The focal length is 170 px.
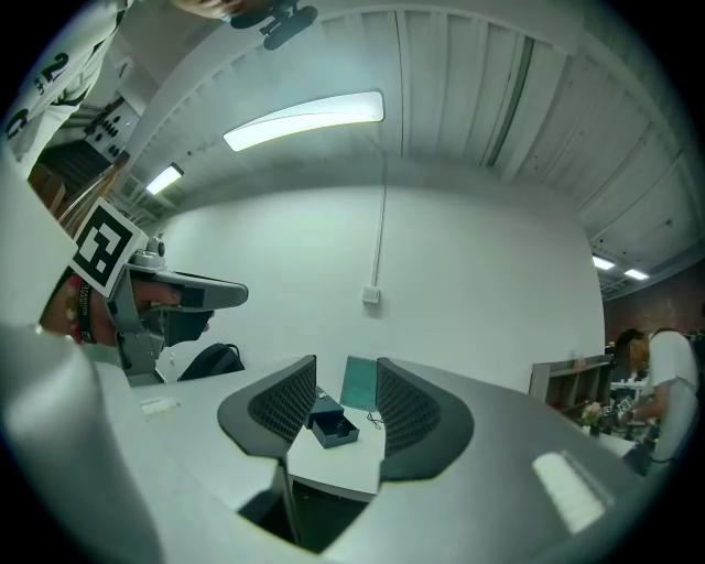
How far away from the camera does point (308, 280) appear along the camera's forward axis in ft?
3.257

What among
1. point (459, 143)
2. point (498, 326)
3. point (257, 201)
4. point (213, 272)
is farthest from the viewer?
point (257, 201)

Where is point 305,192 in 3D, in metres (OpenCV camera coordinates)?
(-0.363, -0.698, 1.251)

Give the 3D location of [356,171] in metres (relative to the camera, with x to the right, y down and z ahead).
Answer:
(0.051, -0.866, 1.223)

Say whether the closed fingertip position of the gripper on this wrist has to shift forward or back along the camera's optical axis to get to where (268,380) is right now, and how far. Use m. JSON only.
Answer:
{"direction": "back", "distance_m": 0.035}

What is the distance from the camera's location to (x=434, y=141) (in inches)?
40.03

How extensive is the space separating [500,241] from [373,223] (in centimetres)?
83.2

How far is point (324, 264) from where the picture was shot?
1.004 m

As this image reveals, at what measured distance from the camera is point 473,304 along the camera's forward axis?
0.766 m

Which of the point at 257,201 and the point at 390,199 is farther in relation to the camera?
the point at 257,201

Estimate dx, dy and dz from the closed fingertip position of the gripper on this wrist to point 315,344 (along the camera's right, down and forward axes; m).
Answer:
(-0.182, 0.311, 0.759)

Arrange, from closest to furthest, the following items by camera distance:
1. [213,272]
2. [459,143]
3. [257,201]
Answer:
[459,143] → [213,272] → [257,201]

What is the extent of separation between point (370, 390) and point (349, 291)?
0.518m

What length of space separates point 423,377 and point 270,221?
1.419 meters

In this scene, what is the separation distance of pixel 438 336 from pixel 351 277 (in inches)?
22.19

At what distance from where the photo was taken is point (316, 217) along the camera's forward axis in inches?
44.73

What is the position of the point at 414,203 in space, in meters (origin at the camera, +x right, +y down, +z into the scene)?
(0.433, -0.500, 1.023)

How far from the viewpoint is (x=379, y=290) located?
850mm

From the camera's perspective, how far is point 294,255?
3.514ft

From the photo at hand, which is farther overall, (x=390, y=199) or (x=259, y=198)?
(x=259, y=198)

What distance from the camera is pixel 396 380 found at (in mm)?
85

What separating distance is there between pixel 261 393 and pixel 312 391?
5.1 cm

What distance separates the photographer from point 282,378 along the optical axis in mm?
76

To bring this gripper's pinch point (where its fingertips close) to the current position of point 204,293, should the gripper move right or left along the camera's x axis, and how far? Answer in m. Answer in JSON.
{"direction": "left", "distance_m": 0.135}

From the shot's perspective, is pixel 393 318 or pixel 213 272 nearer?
pixel 393 318

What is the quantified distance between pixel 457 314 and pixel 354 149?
1485mm

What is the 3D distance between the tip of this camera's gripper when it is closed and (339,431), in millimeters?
633
